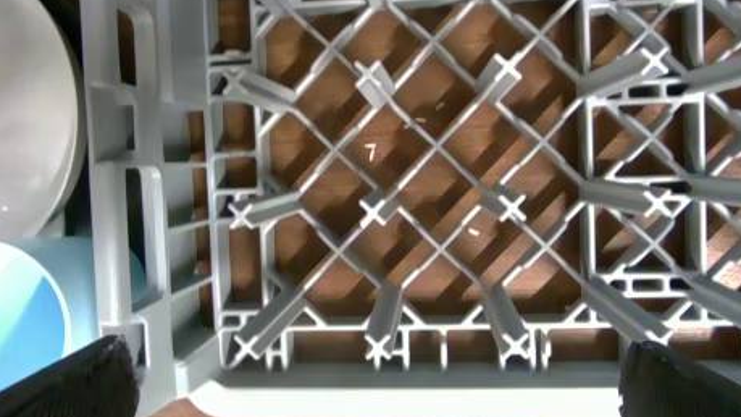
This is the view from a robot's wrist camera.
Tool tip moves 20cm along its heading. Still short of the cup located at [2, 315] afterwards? No.
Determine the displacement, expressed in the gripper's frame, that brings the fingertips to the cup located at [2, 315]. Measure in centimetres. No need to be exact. 20 left; 11 down; 14 forward
